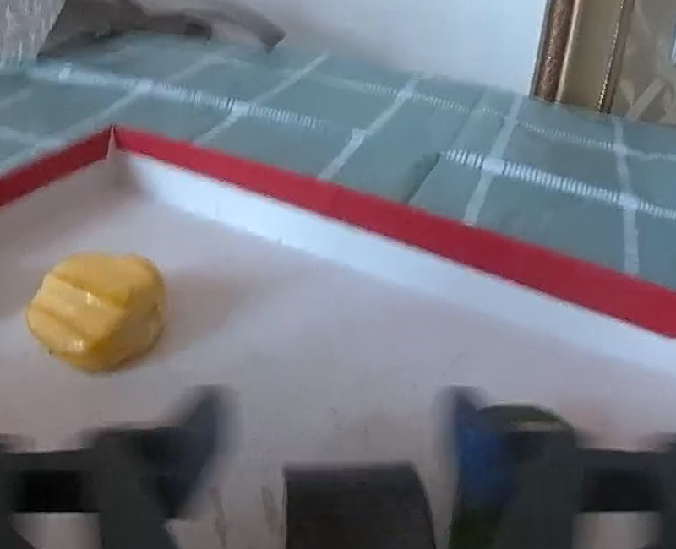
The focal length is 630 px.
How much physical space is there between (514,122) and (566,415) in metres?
0.320

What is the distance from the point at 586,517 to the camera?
69 mm

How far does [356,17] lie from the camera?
2.297 ft

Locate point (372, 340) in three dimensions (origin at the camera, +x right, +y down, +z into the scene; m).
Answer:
(0.013, 0.025, 0.237)

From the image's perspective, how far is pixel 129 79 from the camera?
47.8 cm

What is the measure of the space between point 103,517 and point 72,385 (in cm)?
15.2

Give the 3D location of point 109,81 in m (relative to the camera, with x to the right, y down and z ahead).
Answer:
(-0.185, -0.155, 0.469)

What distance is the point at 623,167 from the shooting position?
414 millimetres

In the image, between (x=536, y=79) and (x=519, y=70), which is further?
(x=519, y=70)

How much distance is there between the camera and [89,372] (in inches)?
8.24

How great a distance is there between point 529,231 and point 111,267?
21.3cm

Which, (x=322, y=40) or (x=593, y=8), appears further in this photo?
(x=322, y=40)

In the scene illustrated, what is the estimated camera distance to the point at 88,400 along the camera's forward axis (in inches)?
7.89

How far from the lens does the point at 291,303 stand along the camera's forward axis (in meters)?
0.253

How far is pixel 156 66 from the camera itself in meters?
0.508

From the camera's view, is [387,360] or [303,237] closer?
[387,360]

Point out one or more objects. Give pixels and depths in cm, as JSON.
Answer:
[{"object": "tray", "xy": [566, 267], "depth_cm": 23.7}]

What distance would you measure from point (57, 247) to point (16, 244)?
2.2cm
